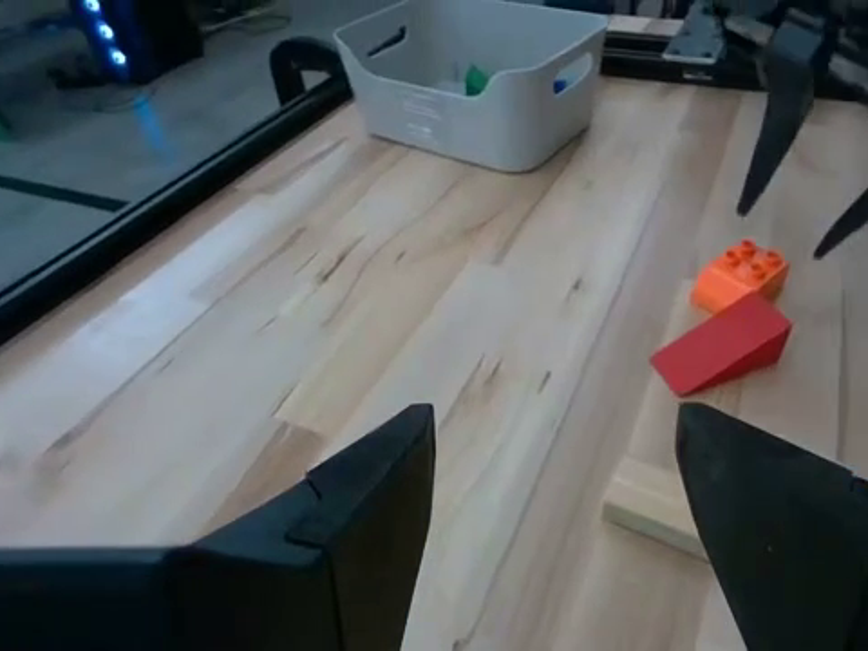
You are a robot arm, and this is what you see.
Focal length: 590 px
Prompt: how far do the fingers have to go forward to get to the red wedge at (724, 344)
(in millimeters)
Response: Something like 176 millimeters.

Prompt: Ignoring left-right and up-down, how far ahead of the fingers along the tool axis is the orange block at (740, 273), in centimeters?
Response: Looks like 21.6 centimeters.

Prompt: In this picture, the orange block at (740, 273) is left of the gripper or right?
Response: From what I can see, right.

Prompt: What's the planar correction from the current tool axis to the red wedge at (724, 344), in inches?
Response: It's 4.0 inches right and 2.0 inches down.

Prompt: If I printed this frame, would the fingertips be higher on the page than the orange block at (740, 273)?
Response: No.

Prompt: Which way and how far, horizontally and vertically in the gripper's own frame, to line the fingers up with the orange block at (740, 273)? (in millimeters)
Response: You'd move 120 millimeters right and 25 millimeters down.

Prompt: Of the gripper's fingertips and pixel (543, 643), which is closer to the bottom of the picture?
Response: Pixel (543, 643) is nearer the bottom of the picture than the gripper's fingertips.

